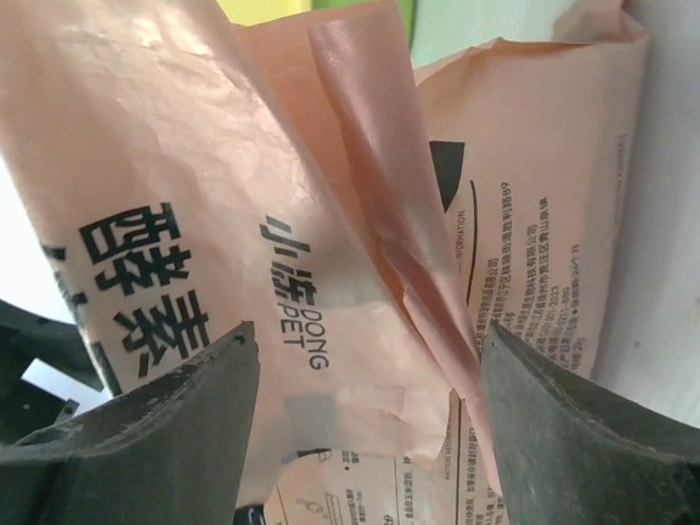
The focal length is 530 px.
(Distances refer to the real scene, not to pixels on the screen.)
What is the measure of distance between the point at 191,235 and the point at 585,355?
149 mm

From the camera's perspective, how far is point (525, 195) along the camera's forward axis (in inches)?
6.73

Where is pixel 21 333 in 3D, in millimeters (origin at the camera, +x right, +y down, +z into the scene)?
(-230, 50, 375)

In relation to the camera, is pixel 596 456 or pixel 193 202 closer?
pixel 596 456

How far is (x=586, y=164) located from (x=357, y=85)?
0.087m

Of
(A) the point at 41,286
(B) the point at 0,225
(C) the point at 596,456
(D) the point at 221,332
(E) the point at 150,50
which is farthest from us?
(A) the point at 41,286

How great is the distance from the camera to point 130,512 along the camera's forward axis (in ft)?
0.229

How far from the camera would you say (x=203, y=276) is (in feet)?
0.507

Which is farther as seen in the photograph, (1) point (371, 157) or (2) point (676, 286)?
(2) point (676, 286)

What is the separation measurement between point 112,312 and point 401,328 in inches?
3.29

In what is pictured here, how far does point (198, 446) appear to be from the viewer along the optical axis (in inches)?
3.76

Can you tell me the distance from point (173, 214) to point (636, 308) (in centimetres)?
16.2

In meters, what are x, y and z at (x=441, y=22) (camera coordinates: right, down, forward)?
(0.055, -0.143, 0.311)

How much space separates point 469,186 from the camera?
167mm

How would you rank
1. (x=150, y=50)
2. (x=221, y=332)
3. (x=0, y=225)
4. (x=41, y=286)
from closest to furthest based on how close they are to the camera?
(x=150, y=50) → (x=221, y=332) → (x=0, y=225) → (x=41, y=286)

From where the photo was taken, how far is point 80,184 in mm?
140

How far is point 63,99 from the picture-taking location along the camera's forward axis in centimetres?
13.4

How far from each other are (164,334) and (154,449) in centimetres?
8.3

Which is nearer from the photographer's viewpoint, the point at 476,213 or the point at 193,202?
the point at 193,202

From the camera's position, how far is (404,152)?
5.45 inches

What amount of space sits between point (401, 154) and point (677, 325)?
0.113m

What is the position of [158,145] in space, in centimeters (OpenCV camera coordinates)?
(-5.1, -3.1, 14.2)

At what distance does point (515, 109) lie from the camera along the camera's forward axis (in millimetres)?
165
